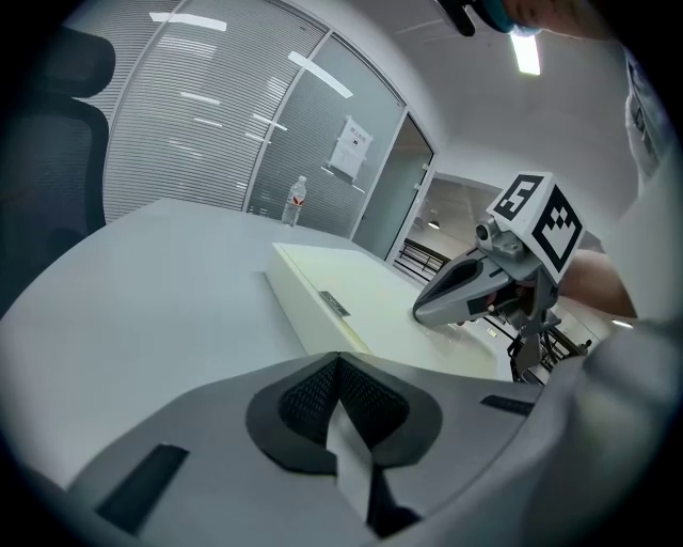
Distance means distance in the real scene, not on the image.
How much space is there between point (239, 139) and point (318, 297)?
114.0cm

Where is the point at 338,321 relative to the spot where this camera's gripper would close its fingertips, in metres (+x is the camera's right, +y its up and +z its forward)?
(-0.009, 0.013, 0.031)

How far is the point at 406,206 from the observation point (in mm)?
1911

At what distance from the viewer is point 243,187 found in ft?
2.824

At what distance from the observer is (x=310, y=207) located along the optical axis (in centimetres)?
121.0

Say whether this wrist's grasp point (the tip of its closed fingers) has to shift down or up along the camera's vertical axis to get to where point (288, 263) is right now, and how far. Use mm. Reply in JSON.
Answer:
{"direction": "up", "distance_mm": 69}

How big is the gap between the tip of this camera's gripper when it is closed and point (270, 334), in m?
0.083

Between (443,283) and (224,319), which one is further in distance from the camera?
(443,283)

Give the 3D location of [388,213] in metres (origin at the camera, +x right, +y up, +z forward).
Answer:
(0.624, 0.803, 1.927)

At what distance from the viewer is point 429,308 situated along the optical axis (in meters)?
0.158

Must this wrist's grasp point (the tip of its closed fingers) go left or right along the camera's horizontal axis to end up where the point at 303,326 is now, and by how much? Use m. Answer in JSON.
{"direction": "left", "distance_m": 0.046}

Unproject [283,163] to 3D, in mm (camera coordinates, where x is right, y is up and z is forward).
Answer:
(-383, 761, 931)

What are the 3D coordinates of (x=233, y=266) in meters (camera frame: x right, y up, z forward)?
(-0.158, 0.014, 0.213)

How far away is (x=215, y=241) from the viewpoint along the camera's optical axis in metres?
0.252

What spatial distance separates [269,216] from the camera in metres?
1.070

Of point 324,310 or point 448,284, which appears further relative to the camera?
point 448,284

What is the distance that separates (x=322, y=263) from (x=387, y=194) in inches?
77.38

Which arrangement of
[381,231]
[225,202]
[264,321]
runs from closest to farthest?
[264,321] → [225,202] → [381,231]

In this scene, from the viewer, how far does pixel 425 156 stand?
165.5 cm

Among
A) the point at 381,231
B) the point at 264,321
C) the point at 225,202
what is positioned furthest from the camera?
the point at 381,231

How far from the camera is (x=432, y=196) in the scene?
3.530 metres

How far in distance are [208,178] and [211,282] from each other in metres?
1.009

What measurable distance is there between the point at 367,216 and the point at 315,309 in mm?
1946

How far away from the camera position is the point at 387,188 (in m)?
1.779

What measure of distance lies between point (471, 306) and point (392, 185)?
2057mm

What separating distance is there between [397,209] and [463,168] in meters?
1.039

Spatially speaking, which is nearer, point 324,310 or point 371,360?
point 371,360
